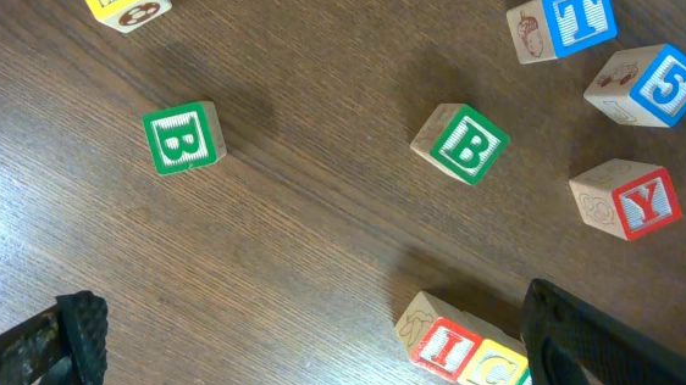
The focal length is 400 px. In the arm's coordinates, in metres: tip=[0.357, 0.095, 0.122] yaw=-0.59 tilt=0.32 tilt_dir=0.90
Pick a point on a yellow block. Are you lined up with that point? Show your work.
Yellow block: at (494, 367)
Going straight down, the gripper lands at: (293, 199)
Offset right in the image ≈ 0.109 m
Offset up in the image ≈ -0.087 m
Image right, in the arm's axes = (cos(yaw), sin(yaw)) = (cos(-0.59), sin(-0.59)) = (0.831, -0.556)
Image up, in the arm's axes = (-sin(yaw), cos(yaw)) = (0.556, 0.831)
Move = offset right × image right + offset up × image up = 0.109 × (0.831, -0.556) + (-0.087) × (0.556, 0.831) = (0.042, -0.133) m
Goal = tip + move = (0.357, 0.095) + (0.042, -0.133) = (0.399, -0.038) m
Distance to move = √(0.042² + (-0.133)²) = 0.139 m
Lined up (within 0.02 m)? 0.139 ≥ 0.02, so no
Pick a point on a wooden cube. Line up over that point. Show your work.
Wooden cube: at (623, 190)
Going straight down, the gripper lands at: (293, 199)
Offset right in the image ≈ 0.167 m
Offset up in the image ≈ 0.011 m
Image right, in the arm's axes = (cos(yaw), sin(yaw)) = (cos(-0.59), sin(-0.59)) = (0.831, -0.556)
Image up, in the arm's axes = (-sin(yaw), cos(yaw)) = (0.556, 0.831)
Move = offset right × image right + offset up × image up = 0.167 × (0.831, -0.556) + 0.011 × (0.556, 0.831) = (0.145, -0.084) m
Goal = tip + move = (0.357, 0.095) + (0.145, -0.084) = (0.502, 0.011) m
Distance to move = √(0.145² + (-0.084)²) = 0.168 m
Lined up to begin with (within 0.02 m)? 0.168 ≥ 0.02, so no
